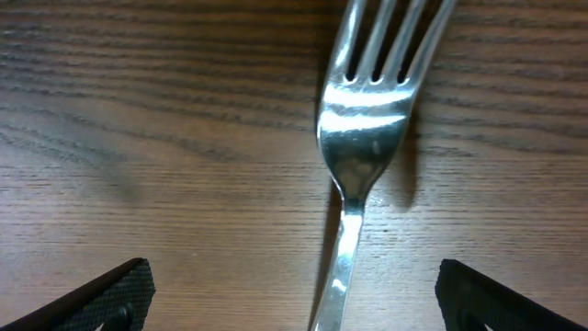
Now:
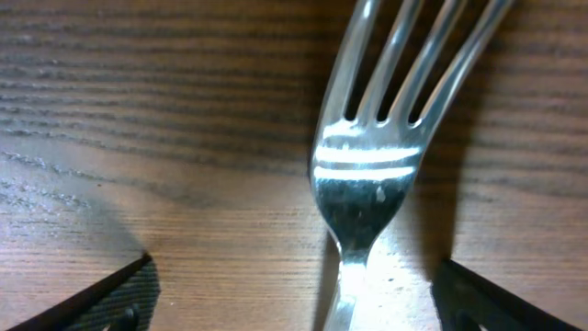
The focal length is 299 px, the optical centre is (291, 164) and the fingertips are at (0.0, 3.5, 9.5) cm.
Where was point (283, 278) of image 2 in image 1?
[292, 229]
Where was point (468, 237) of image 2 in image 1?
[451, 189]
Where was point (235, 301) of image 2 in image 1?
[250, 252]
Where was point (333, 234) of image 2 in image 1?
[336, 182]
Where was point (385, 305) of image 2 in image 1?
[381, 256]
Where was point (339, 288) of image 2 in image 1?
[340, 237]
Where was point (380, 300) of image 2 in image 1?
[377, 250]
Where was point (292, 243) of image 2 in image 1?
[301, 195]
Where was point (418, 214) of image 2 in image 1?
[407, 168]
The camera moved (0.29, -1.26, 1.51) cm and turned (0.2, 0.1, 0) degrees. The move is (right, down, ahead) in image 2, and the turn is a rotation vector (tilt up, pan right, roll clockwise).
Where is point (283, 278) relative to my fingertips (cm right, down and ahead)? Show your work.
Match in image 1: (292, 229)
Lens distortion: small
Without the rotation = (292, 229) rotated by (-0.2, -0.1, 0) degrees = (291, 230)
Shift in y = 230 − 278 = -48 px
Pixels from centre = 230 − 164 = 66 px
Depth = (focal length × move down − pixels from centre × move ahead) ÷ shift = (299 × (-1.26) − 66 × 1.51) ÷ (-48) = (-376.74 − 99.66) ÷ (-48) = -476.4 ÷ (-48) = 9.9 cm
Right of the camera = (x − centre x) × depth ÷ focal length = (283 − 291) × 9.9 ÷ 299 = -0.3 cm
Down from the camera = (y − centre y) × depth ÷ focal length = (278 − 164) × 9.9 ÷ 299 = 3.8 cm
Offset = (right, down, depth) − fingertips = (-0.3, 3.8, 9.9) − (0.0, 3.5, 9.5) = (-0.3, 0.3, 0.4) cm
Would closing now pinch that exact spot? yes
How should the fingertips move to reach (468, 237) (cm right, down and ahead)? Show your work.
Match in image 1: (451, 189)
Lens distortion: small
Without the rotation = (451, 189) rotated by (-0.2, -0.1, 0) degrees = (450, 190)
Shift in y = 190 − 237 = -47 px
Pixels from centre = 190 − 164 = 26 px
Depth = (focal length × move down − pixels from centre × move ahead) ÷ shift = (299 × (-1.26) − 26 × 1.51) ÷ (-47) = (-376.74 − 39.26) ÷ (-47) = -416 ÷ (-47) = 8.9 cm
Right of the camera = (x − centre x) × depth ÷ focal length = (468 − 291) × 8.9 ÷ 299 = 5.3 cm
Down from the camera = (y − centre y) × depth ÷ focal length = (237 − 164) × 8.9 ÷ 299 = 2.2 cm
Offset = (right, down, depth) − fingertips = (5.3, 2.2, 8.9) − (0.0, 3.5, 9.5) = (5.3, -1.3, -0.6) cm
Would closing now pinch that exact spot? no
